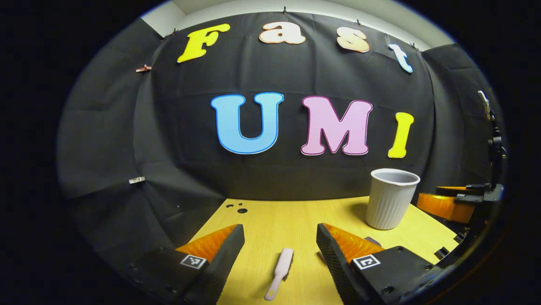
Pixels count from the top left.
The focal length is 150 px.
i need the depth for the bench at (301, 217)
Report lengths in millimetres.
607 millimeters
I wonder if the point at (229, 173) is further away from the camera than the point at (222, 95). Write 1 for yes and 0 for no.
1
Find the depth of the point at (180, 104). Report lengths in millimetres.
652 millimeters
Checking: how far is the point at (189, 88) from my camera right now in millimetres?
630 millimeters
